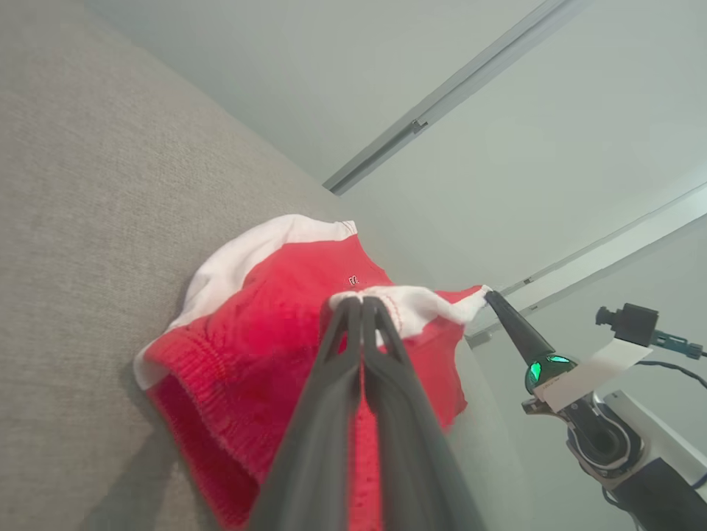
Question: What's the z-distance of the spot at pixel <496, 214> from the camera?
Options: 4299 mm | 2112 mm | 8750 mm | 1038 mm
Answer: 1038 mm

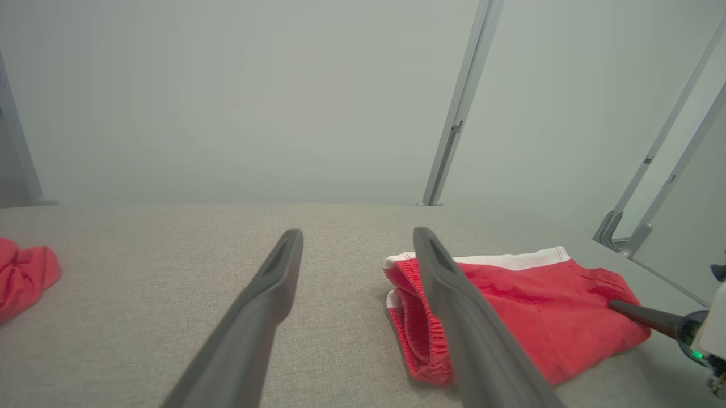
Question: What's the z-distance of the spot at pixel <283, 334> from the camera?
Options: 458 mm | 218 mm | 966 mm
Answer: 218 mm

